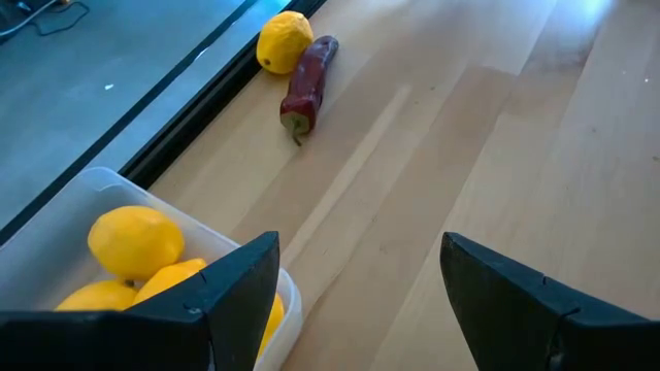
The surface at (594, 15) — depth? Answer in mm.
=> 337mm
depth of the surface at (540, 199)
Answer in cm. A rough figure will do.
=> 25cm
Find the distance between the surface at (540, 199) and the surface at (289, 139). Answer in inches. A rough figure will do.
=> 8in
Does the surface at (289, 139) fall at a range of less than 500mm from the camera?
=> Yep
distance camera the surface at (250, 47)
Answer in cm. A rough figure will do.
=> 35cm
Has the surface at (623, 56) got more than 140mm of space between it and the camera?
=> Yep
